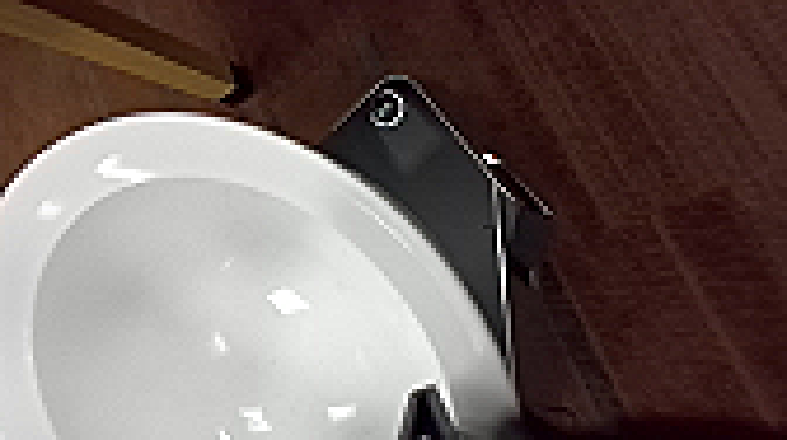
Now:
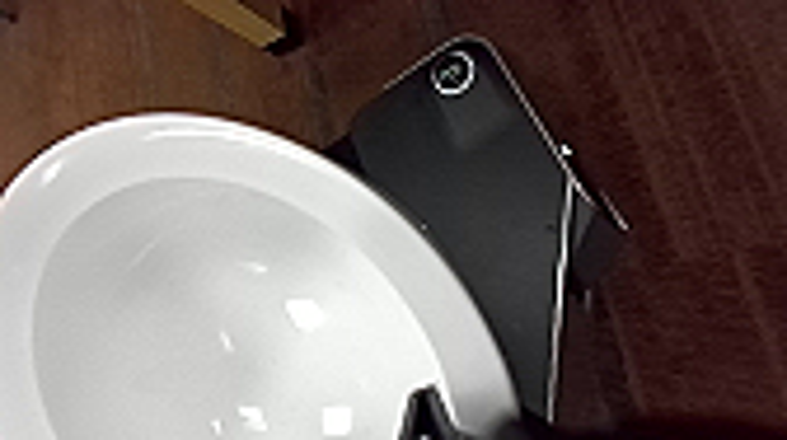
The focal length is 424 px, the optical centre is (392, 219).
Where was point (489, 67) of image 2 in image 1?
[416, 102]
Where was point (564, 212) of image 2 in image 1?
[494, 213]
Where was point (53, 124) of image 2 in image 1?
hidden
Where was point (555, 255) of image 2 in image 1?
[491, 249]
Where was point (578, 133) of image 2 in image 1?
[508, 134]
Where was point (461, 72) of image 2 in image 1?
[393, 108]
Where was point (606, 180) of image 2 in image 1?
[536, 172]
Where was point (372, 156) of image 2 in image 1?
hidden
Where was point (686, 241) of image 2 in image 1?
[611, 212]
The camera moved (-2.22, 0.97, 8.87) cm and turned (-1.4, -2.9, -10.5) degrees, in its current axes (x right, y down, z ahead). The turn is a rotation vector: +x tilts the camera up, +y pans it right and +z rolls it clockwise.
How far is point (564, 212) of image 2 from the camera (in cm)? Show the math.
Same point in image 1: (494, 213)
Lens distortion: small
Without the rotation = (494, 213) rotated by (1.4, 2.9, 10.5) degrees = (517, 223)
Parallax in x = 517 - 564 = -47 px
Pixels from centre = 517 - 392 = 125 px
Depth = (focal length * move right - pixels from centre * move ahead) / parallax = (424 * (-2.22) - 125 * 8.87) / (-47) = (-941.28 - 1108.75) / (-47) = -2050.03 / (-47) = 43.6 cm
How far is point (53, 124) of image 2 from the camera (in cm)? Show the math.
Same point in image 1: hidden, so can't triangulate
Depth by eye: about 155.0 cm
